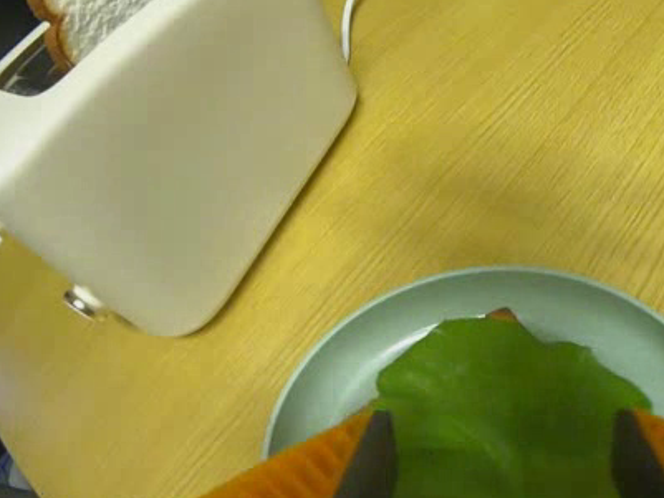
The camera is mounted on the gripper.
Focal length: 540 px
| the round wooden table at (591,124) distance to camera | 297 millimeters |
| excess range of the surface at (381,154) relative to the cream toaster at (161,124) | 113 millimeters |
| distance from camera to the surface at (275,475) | 121 millimeters |
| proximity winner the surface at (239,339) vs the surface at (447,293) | The surface at (447,293) |
